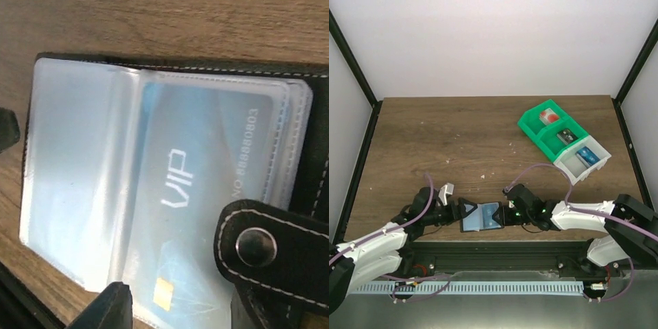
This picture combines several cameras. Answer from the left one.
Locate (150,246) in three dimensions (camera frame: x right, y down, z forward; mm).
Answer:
(-5, 31, 126)

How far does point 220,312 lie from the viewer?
0.107 metres

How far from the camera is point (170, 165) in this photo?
12.0cm

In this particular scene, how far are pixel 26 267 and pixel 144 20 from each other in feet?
0.500

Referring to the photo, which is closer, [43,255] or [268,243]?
[268,243]

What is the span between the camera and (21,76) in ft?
0.652

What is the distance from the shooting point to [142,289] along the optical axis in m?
0.129

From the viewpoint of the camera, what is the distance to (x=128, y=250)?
0.435 ft

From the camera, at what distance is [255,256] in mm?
84

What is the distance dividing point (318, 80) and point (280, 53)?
0.016m

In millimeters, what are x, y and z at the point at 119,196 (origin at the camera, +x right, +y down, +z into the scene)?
(-18, 13, 136)

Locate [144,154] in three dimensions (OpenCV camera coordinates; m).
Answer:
(-0.007, -0.003, 0.127)

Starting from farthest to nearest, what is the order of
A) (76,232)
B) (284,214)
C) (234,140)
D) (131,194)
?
1. (76,232)
2. (131,194)
3. (234,140)
4. (284,214)

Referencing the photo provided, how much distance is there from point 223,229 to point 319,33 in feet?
0.207

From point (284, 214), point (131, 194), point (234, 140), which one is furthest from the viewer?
point (131, 194)

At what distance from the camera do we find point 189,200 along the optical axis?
0.115m

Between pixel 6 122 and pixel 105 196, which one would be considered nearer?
pixel 105 196

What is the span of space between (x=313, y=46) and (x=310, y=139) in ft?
0.091

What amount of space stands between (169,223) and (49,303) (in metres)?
0.107

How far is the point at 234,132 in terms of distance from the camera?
10.4cm

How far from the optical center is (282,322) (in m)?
0.067

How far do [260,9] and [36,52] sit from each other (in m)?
0.128

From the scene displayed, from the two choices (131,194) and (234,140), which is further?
(131,194)
